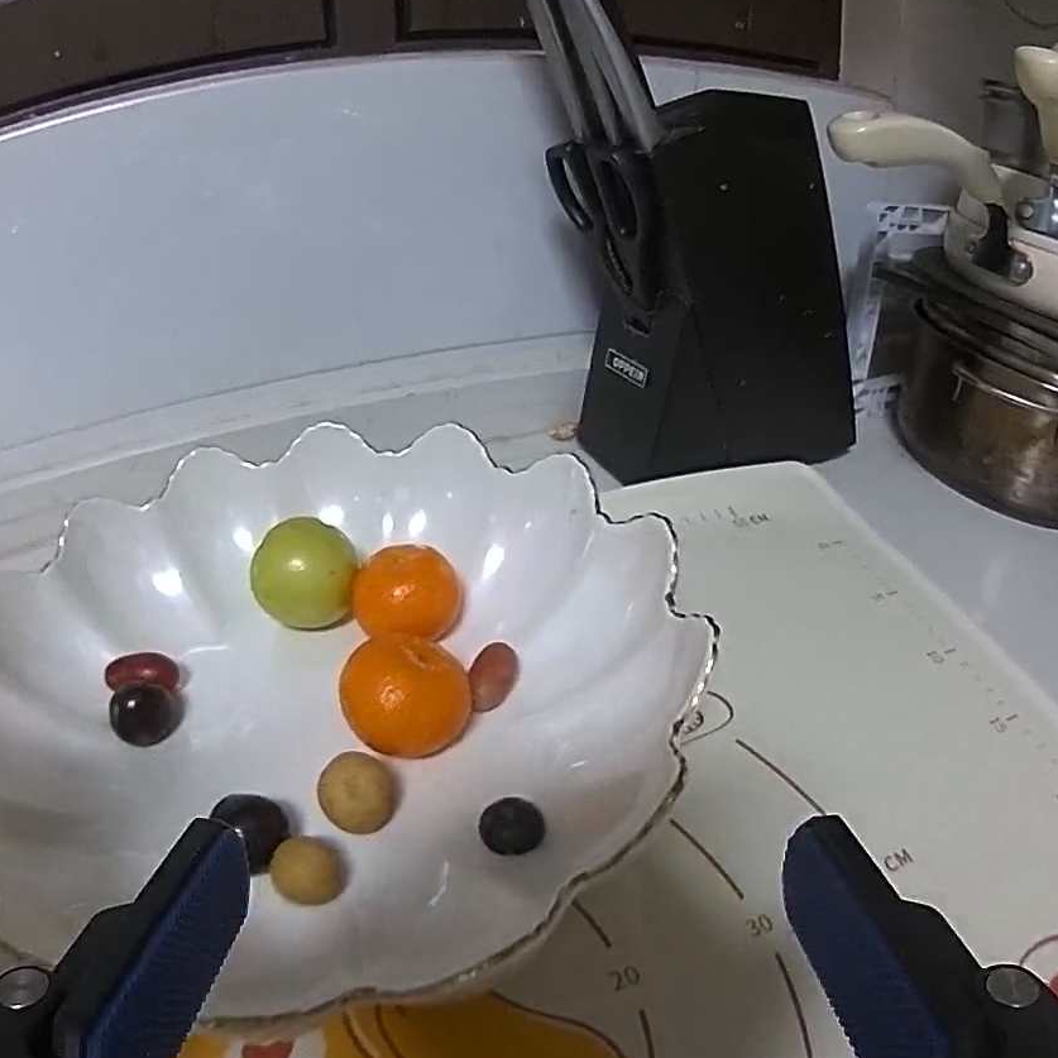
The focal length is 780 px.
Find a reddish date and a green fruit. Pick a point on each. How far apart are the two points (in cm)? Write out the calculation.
Reddish date: at (494, 674), depth ≈ 30.1 cm
Green fruit: at (302, 577), depth ≈ 32.1 cm
Offset across the image ≈ 9.0 cm
Depth offset = 32.1 - 30.1 = 2.0 cm
Distance = √(offset across the image² + depth offset²) = √(9.0² + 2.0²) = 9.2 cm
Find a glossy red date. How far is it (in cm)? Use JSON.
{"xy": [144, 674], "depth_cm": 29.6}
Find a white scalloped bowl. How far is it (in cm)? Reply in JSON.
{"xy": [24, 627], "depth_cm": 28.2}
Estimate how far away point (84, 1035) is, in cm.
6.4
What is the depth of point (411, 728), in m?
0.267
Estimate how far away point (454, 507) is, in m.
0.353
